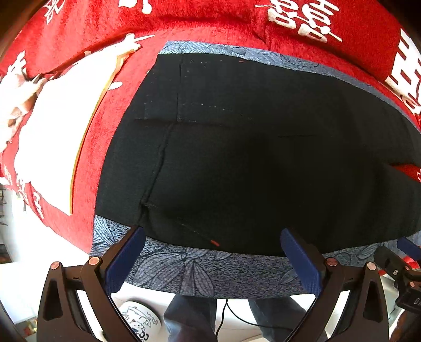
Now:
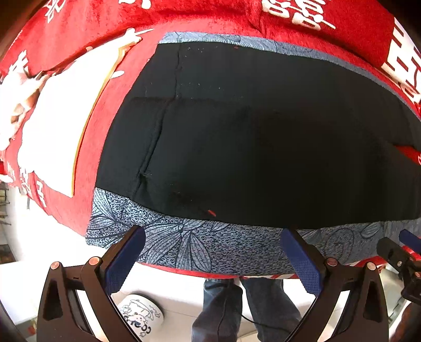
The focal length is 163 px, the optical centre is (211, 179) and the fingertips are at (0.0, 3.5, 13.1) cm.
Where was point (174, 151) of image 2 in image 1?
[177, 181]
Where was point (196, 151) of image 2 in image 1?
[201, 182]
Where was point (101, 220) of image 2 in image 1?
[104, 247]
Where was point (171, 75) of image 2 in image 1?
[173, 92]
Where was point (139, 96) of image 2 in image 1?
[139, 118]
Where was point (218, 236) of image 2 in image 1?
[220, 265]
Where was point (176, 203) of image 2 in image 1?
[179, 233]
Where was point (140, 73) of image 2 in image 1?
[139, 87]
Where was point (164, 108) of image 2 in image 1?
[167, 133]
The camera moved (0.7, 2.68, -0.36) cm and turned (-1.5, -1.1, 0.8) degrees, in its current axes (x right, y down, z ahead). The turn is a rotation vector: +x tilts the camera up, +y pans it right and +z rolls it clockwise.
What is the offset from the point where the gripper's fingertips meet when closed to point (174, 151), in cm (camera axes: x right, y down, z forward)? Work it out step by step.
Match in image 1: (177, 181)
Lens distortion: small
With the camera's turn undone = (177, 181) rotated by (1.5, 1.1, -0.8) degrees = (180, 177)
Disparity in y = 177 - 151 = 26 px
Pixels from centre = 177 - 179 = -2 px
Depth = (focal length · move down - pixels from centre · move ahead) / disparity = (163 · 2.68 - (-2) · (-0.36)) / 26 = (436.84 - 0.72) / 26 = 436.12 / 26 = 16.8 cm
Right of the camera ≈ -4.0 cm
Down from the camera ≈ -3.0 cm
From the fingertips = (right, down, depth) - fingertips = (-4.0, -3.0, 16.8) - (0.0, 3.5, 13.1) = (-4.0, -6.5, 3.7) cm
If I closed now, would that point be between the fingertips? no
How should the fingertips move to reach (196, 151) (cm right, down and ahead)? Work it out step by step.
Match in image 1: (201, 182)
Lens distortion: small
With the camera's turn undone = (201, 182) rotated by (1.5, 1.1, -0.8) degrees = (204, 178)
Disparity in y = 178 - 151 = 27 px
Pixels from centre = 178 - 179 = -1 px
Depth = (focal length · move down - pixels from centre · move ahead) / disparity = (163 · 2.68 - (-1) · (-0.36)) / 27 = (436.84 - 0.36) / 27 = 436.48 / 27 = 16.2 cm
Right of the camera = (x - centre x) · depth / focal length = (196 - 211) · 16.2 / 163 = -1.5 cm
Down from the camera = (y - centre y) · depth / focal length = (151 - 179) · 16.2 / 163 = -2.8 cm
From the fingertips = (right, down, depth) - fingertips = (-1.5, -2.8, 16.2) - (0.0, 3.5, 13.1) = (-1.5, -6.3, 3.1) cm
If I closed now, would that point be between the fingertips? no
